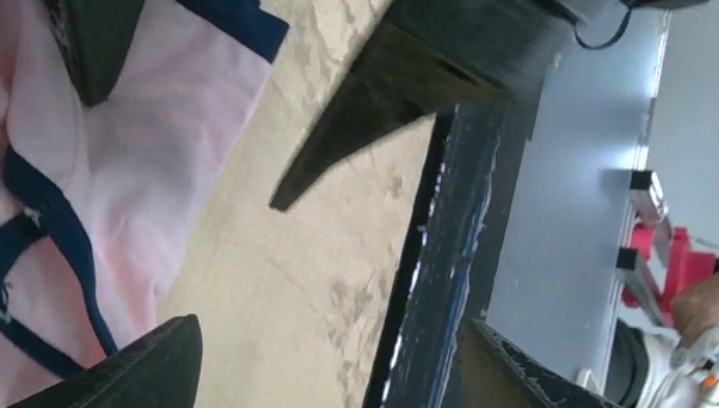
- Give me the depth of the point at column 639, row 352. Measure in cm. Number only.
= 98.5
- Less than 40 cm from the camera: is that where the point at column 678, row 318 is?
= No
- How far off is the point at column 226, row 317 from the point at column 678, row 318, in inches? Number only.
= 38.4
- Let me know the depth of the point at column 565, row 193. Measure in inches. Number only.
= 23.1
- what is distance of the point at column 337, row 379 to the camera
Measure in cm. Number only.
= 31.1
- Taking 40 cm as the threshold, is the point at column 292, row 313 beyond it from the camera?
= No
